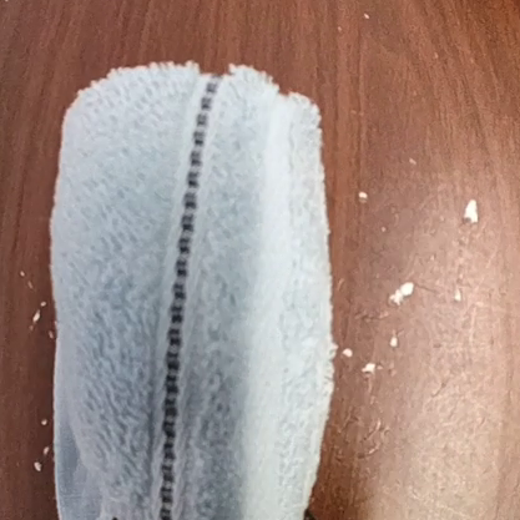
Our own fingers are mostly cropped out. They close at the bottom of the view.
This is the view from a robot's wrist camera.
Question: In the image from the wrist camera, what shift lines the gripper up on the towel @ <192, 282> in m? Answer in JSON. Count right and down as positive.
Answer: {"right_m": -0.004, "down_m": -0.061}

